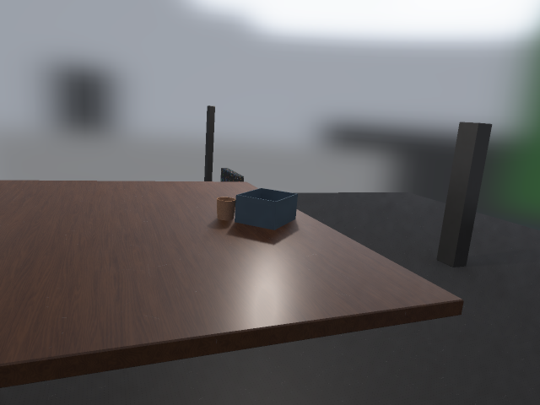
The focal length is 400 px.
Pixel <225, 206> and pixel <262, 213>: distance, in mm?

110 millimetres.

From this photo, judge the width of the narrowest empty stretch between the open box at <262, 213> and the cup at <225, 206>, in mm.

13 millimetres.

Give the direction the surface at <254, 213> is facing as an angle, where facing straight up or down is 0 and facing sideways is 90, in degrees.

90 degrees.

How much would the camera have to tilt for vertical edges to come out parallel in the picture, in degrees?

12 degrees.

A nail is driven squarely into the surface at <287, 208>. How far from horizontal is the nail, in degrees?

0 degrees.

